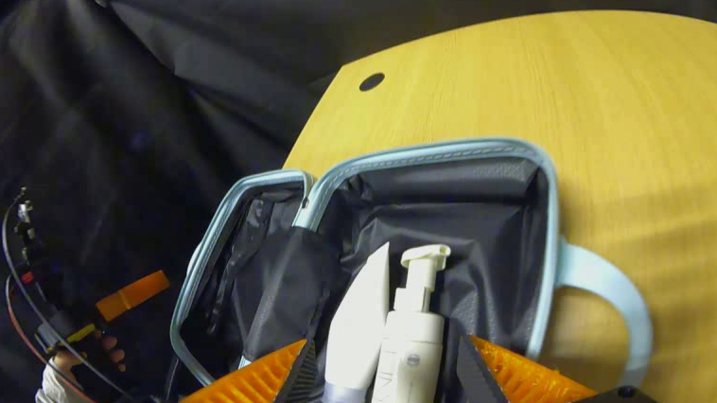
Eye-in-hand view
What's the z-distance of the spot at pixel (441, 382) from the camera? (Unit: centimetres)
19 centimetres
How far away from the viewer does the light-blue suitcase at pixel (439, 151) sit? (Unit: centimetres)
23 centimetres
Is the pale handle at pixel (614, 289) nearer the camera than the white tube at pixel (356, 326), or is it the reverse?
the pale handle
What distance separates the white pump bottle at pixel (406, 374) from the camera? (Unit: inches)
7 inches
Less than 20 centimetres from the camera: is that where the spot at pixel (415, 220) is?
no
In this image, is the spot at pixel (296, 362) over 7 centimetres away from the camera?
yes
